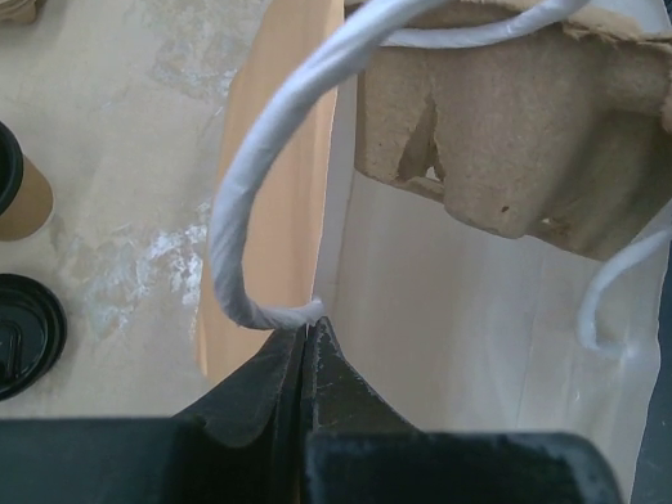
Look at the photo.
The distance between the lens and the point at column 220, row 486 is 1.8 inches.
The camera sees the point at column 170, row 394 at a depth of 15.9 inches.
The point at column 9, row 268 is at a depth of 16.0 inches.
